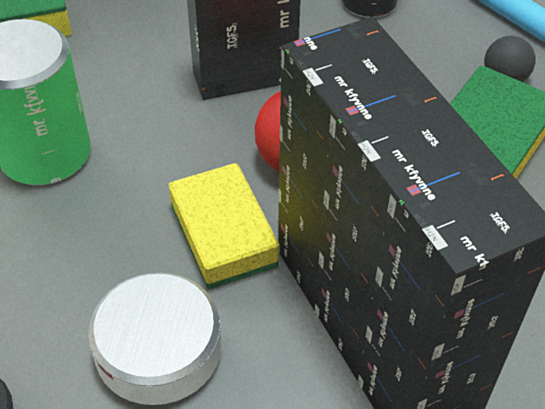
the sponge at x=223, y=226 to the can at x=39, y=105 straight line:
6.1 inches
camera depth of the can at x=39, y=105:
24.3 inches
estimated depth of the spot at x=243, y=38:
27.7 inches
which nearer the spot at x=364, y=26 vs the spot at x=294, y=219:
the spot at x=364, y=26
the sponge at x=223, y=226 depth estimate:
24.5 inches
